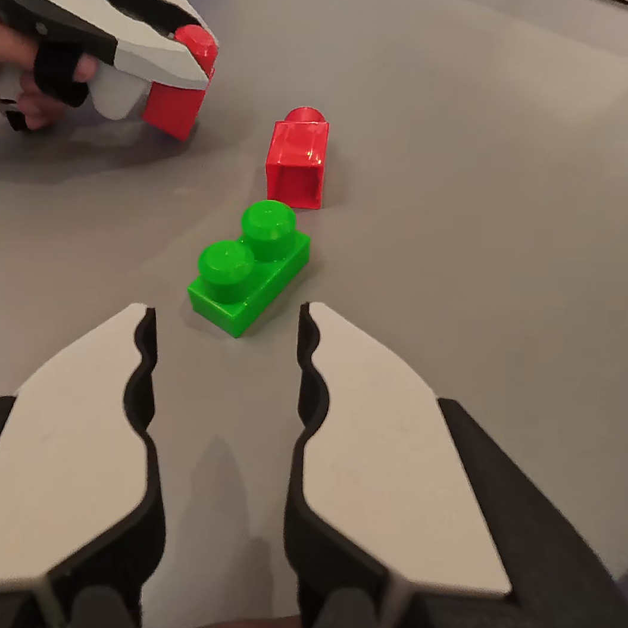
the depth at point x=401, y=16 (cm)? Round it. 41
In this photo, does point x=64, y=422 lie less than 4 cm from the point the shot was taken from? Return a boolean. false
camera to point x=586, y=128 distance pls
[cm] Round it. 34
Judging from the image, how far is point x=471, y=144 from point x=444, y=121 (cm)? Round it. 3
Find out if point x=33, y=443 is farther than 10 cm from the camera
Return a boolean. false
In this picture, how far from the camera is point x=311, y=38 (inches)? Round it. 16
